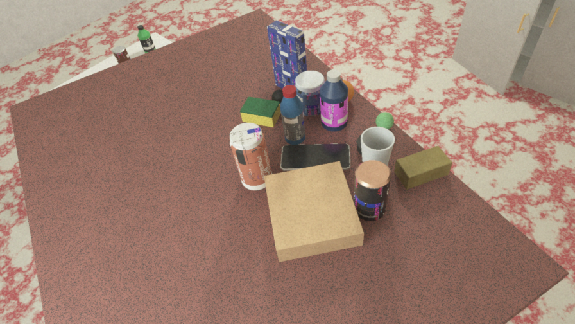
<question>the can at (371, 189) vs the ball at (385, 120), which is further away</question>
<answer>ball</answer>
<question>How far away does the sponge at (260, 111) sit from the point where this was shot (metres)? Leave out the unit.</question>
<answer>0.995</answer>
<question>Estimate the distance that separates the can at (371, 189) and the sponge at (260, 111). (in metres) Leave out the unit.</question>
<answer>0.393</answer>
